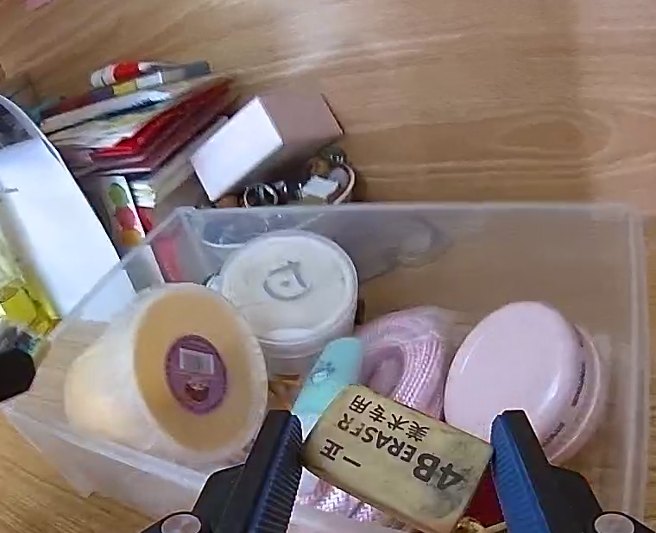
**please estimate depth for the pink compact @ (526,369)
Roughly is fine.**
0.17 m.

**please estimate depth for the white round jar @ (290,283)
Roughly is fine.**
0.24 m.

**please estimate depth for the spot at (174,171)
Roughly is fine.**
0.34 m.

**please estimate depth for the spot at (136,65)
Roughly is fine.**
0.38 m.

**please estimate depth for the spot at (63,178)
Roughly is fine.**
0.31 m.

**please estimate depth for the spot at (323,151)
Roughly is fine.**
0.36 m.

